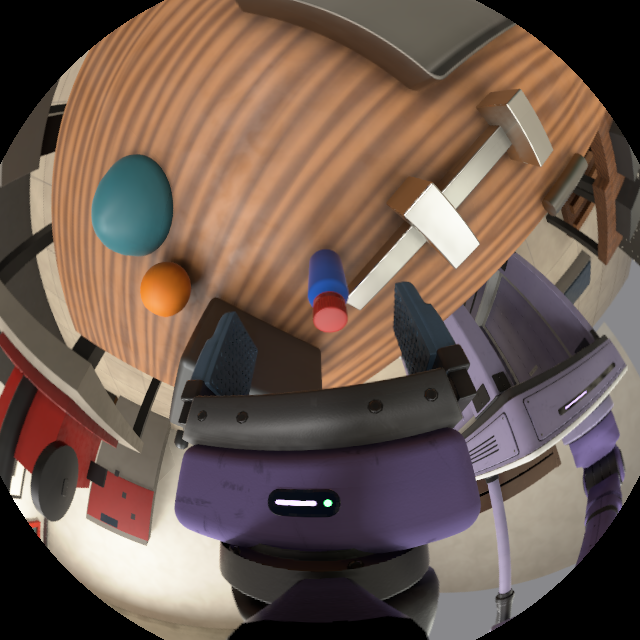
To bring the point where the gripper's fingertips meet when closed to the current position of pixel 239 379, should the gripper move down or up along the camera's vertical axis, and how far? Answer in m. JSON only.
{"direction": "down", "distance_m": 0.034}

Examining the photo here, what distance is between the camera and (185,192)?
148mm

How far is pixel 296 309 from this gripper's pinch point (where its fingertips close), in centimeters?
12.0

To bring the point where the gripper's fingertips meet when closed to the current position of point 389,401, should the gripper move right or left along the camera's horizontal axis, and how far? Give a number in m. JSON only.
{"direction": "right", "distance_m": 0.022}

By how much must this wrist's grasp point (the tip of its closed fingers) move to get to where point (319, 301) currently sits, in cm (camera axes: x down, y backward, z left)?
(-1.3, -1.4, -0.1)

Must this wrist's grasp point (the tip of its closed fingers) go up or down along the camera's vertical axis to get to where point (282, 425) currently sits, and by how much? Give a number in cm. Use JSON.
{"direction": "down", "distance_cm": 3.2}

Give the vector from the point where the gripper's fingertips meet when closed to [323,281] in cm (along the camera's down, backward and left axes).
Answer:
(-2.8, -2.3, -0.4)

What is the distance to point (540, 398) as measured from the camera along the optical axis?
22.8cm

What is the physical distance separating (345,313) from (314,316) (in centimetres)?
2.1

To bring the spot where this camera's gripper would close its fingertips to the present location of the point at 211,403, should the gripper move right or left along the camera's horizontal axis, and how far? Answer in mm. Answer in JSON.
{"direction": "left", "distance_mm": 39}

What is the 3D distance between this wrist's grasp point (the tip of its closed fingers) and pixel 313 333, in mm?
145

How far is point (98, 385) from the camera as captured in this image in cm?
40.7

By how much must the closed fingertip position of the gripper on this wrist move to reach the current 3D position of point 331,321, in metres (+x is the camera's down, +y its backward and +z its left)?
(0.001, -0.013, -0.009)

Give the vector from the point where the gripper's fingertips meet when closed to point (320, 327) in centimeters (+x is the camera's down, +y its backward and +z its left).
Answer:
(0.5, -1.7, -0.2)

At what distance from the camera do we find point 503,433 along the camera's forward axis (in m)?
0.26

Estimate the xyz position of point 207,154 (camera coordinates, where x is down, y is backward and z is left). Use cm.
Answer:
(-14.3, -12.8, 9.7)

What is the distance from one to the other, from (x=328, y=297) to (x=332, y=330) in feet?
0.08

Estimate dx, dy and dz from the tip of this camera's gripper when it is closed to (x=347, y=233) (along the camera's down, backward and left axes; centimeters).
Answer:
(-8.1, -5.7, -2.7)

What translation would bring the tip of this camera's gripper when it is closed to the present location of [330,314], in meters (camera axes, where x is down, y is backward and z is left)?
(-0.004, -0.009, -0.008)

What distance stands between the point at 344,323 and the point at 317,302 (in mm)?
23
